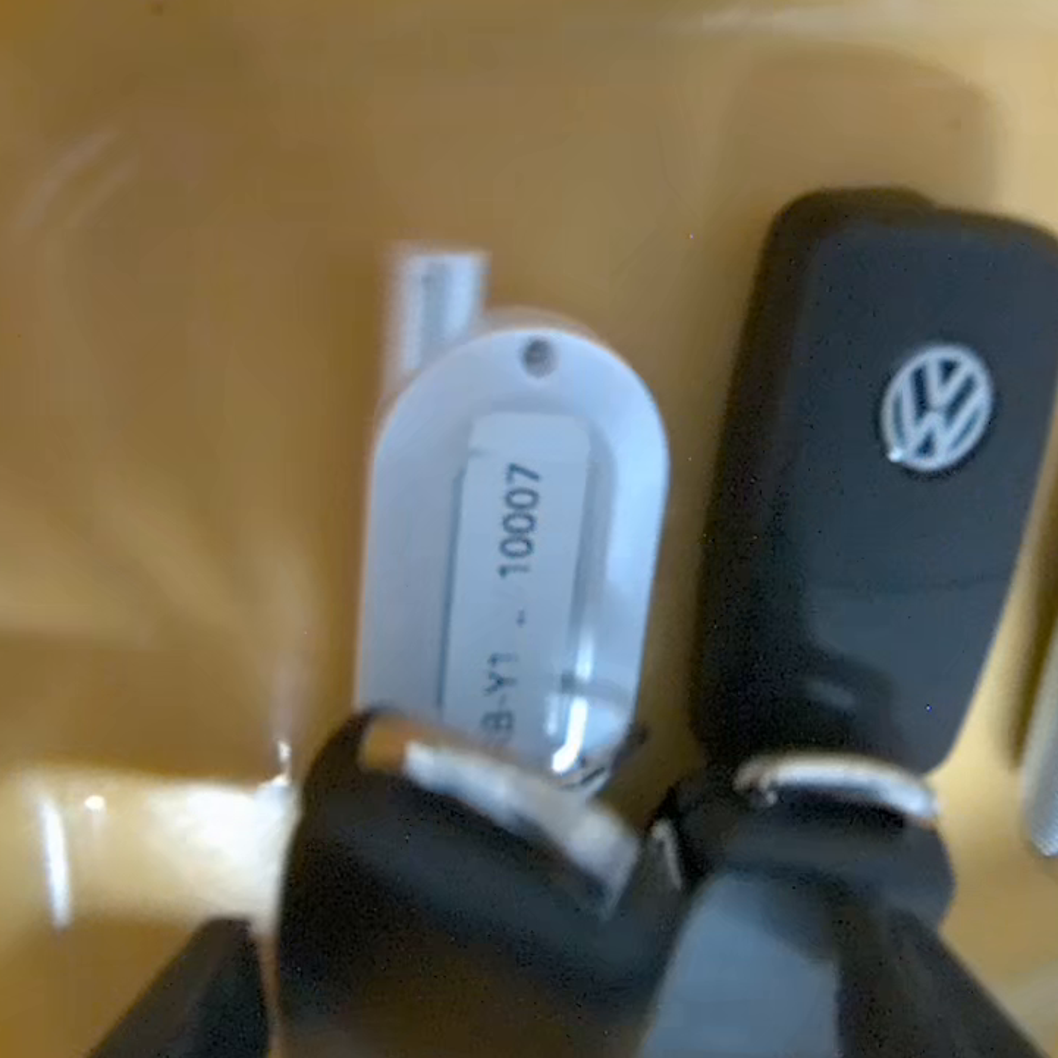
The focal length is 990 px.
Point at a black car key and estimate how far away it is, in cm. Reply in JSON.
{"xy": [911, 307], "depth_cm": 8.8}
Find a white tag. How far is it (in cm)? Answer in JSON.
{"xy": [530, 460], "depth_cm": 8.5}
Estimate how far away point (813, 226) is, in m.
0.09
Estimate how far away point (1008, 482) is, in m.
0.09
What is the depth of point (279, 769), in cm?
9.8
